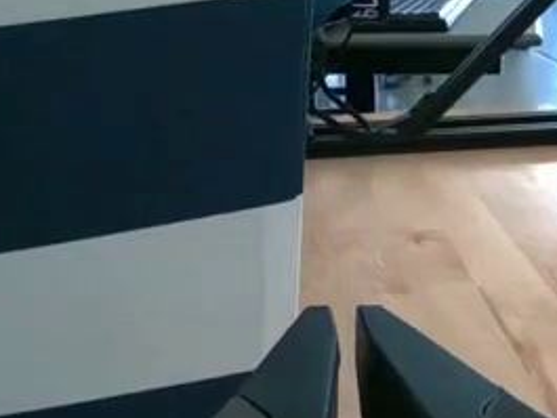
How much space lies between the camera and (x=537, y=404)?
353 millimetres

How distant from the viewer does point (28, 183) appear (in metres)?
0.171

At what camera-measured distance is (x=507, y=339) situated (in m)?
0.409

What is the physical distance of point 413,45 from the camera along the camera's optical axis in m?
1.039

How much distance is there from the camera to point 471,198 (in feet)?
2.030

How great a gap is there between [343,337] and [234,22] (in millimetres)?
291

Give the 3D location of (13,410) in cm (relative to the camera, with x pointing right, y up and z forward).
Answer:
(-7.8, -6.0, 19.9)

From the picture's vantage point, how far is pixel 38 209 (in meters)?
0.175

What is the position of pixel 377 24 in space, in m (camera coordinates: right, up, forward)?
(0.158, 0.297, 1.095)

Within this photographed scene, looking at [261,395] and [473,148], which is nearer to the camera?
[261,395]

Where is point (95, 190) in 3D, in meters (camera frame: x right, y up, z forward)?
(-0.047, 0.005, 0.175)

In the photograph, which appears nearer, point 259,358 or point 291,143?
point 291,143

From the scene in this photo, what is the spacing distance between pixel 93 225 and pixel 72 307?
0.026 meters

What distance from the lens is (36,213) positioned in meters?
0.175

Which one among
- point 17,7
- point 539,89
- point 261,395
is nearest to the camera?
point 261,395

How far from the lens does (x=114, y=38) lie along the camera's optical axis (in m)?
0.159

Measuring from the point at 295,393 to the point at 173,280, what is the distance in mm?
122

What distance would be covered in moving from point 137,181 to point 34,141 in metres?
0.027

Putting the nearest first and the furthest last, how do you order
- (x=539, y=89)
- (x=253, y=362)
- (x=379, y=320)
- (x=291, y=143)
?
(x=379, y=320) → (x=291, y=143) → (x=253, y=362) → (x=539, y=89)

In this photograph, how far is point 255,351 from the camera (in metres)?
0.210

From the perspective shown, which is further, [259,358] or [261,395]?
[259,358]

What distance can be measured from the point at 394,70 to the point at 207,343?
0.917 metres

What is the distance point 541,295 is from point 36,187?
1.226 feet
